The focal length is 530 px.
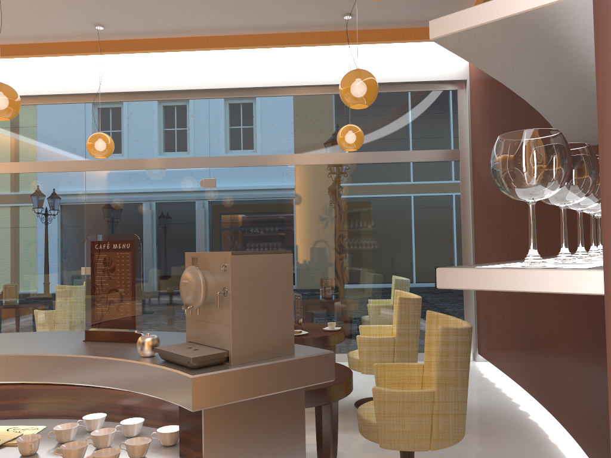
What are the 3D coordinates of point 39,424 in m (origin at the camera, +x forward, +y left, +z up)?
(1.93, 0.97, -0.72)

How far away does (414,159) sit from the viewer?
6.68 m

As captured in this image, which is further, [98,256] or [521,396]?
[521,396]

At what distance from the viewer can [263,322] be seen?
65.3 inches

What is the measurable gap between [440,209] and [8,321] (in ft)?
18.9

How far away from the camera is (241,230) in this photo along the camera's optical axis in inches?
267

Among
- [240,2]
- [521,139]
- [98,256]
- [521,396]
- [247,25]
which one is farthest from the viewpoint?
[247,25]

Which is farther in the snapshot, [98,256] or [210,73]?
[210,73]

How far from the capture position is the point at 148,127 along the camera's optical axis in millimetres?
6879

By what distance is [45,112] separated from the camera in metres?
6.96

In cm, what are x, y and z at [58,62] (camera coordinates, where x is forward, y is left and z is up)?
(677, 316, 213)

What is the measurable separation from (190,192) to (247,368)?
549cm

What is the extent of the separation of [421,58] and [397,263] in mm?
2587

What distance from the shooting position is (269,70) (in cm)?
673

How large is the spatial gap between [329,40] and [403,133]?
146cm

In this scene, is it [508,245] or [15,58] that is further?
[15,58]

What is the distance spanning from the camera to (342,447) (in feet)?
12.5

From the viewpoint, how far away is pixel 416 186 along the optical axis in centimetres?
668

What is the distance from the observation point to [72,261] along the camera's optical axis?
6.87m

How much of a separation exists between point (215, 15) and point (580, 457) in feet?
17.3

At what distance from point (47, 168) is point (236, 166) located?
8.18 feet

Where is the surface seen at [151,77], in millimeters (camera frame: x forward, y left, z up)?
(6809, 1985, 1946)

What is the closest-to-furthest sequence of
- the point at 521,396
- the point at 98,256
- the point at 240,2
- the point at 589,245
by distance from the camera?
the point at 98,256 → the point at 589,245 → the point at 521,396 → the point at 240,2
